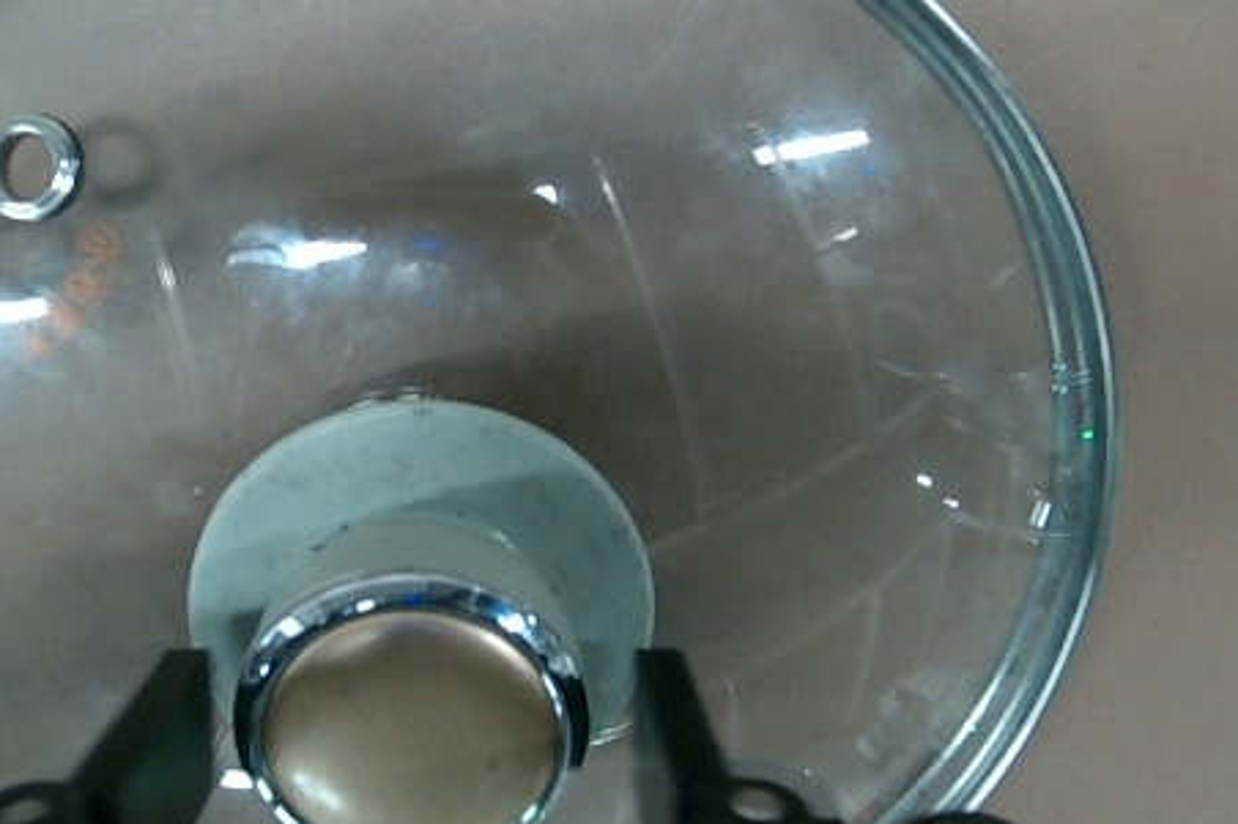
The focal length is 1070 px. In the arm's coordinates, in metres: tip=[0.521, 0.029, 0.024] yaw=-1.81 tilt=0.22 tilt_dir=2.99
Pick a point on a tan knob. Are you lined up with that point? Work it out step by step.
Tan knob: pixel (417, 729)
Where the gripper would land: (421, 698)
Gap right in the picture ≈ 0.001 m
Gap up in the picture ≈ 0.024 m (measured parallel to the ground, though from here the point appears below the landing spot)
Picture right, in the arm's axes = (cos(yaw), sin(yaw)) = (cos(-1.81), sin(-1.81)) = (-0.237, -0.972)
Picture up, in the arm's axes = (-sin(yaw), cos(yaw)) = (0.972, -0.237)
Move = gap right × picture right + gap up × picture up = 0.001 × (-0.237, -0.972) + 0.024 × (0.972, -0.237) = (0.023, -0.007) m
New position = tip + move = (0.521, 0.029) + (0.023, -0.007) = (0.544, 0.022) m
Length of the move = √(0.023² + (-0.007)²) = 0.024 m
Lined up (within 0.02 m)? 0.024 ≥ 0.02, so no
